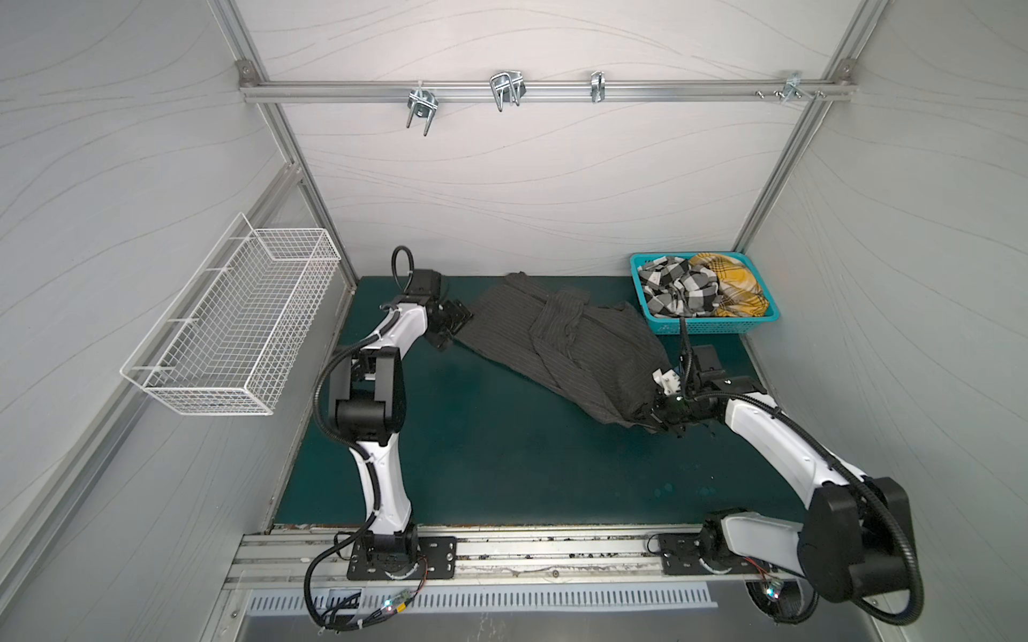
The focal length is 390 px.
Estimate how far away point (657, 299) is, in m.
1.097
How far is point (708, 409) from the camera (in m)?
0.635
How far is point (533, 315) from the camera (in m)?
1.139
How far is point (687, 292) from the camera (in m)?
1.075
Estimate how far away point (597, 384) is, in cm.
97.7
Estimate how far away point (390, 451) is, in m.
0.578
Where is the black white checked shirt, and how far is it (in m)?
(673, 287), 1.119 m
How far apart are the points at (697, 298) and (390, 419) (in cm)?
84.6
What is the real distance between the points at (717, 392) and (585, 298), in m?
0.612
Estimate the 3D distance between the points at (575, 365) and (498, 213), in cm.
47.1
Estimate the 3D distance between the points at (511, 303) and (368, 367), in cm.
64.4
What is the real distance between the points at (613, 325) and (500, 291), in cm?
35.6
